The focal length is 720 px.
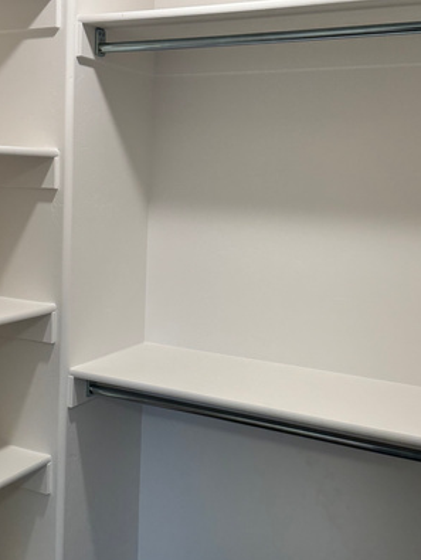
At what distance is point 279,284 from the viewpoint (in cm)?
214

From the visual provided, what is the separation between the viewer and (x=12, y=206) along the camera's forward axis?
2.00 m

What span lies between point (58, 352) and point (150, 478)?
645 mm

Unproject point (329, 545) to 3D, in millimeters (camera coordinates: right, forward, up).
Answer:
(339, 2146, -757)

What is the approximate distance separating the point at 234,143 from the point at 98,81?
1.46ft

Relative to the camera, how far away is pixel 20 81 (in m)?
1.95

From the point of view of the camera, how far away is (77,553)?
2115 millimetres

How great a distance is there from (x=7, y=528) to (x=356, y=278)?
4.03 feet

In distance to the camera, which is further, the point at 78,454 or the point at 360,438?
the point at 78,454

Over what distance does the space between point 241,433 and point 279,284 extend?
0.47 m

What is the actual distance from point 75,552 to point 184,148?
1233mm

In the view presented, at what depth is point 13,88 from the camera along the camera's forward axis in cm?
196

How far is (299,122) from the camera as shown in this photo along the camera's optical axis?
2063 millimetres

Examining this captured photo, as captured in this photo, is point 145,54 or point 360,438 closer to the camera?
point 360,438

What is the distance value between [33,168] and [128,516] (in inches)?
45.8

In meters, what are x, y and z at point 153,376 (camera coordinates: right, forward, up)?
(-0.15, 1.96, -0.26)

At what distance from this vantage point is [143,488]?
2405 mm

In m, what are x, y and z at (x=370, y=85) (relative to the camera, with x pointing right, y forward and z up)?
(0.43, 1.96, 0.53)

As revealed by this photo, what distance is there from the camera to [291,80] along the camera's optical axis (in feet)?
6.74

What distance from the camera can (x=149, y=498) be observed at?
7.87 feet

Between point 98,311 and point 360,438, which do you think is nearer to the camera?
point 360,438
